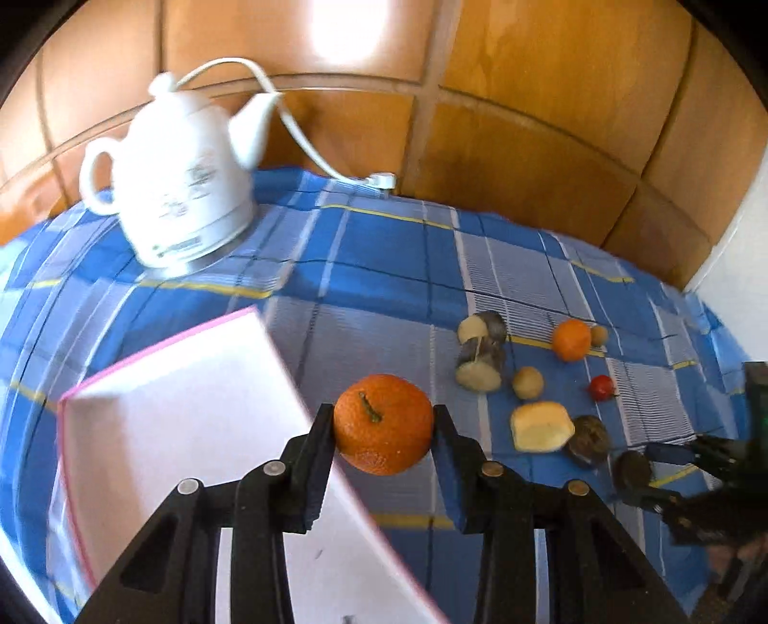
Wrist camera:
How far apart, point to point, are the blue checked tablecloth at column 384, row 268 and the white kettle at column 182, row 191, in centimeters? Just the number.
20.1

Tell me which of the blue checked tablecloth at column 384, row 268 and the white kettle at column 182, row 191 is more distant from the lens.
blue checked tablecloth

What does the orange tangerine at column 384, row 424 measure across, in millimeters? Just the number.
35

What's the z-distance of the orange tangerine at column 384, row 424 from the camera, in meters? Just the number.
0.094

